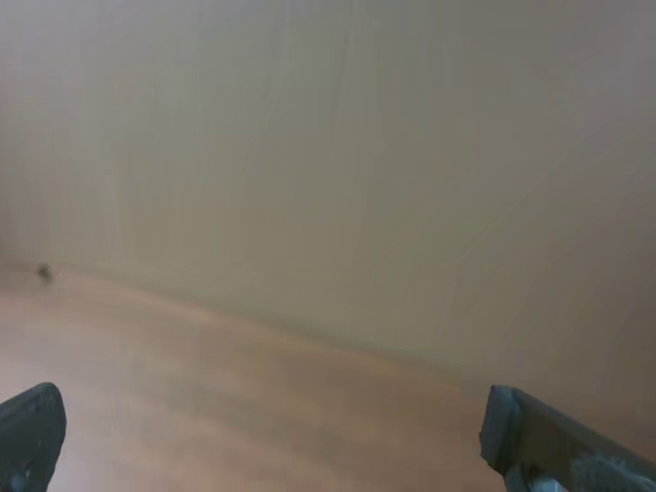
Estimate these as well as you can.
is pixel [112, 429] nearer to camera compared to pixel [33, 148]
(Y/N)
Y

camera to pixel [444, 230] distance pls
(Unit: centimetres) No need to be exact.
61 cm

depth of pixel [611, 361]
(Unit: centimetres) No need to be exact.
60 cm

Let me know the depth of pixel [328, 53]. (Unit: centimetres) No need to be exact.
59 cm

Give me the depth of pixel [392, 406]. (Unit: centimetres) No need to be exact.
57 cm

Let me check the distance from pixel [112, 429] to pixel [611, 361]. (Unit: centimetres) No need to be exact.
61 cm

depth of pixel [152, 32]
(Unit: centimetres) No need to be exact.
65 cm

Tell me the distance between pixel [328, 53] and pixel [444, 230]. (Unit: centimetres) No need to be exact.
28 cm

